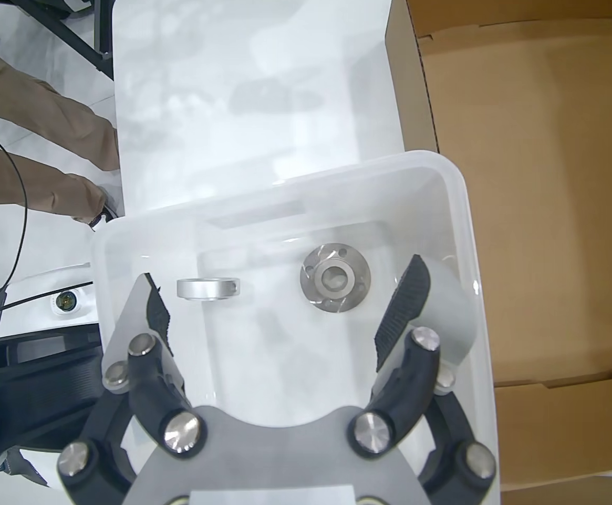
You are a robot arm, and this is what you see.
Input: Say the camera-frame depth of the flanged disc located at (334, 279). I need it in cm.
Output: About 21 centimeters
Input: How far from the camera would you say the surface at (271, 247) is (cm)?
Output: About 22 centimeters
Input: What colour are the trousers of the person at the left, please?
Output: The trousers are brown.
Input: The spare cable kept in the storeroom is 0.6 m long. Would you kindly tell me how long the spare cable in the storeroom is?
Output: The spare cable is 0.6 m long.
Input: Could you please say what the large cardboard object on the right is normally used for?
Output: Packing, storing or shipping goods
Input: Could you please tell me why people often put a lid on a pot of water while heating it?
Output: A lid keeps the heat in, so the water boils sooner.
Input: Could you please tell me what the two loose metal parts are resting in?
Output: A translucent white plastic bin
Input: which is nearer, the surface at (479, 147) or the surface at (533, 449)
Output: The surface at (533, 449)
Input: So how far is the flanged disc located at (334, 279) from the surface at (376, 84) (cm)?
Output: About 17 centimeters
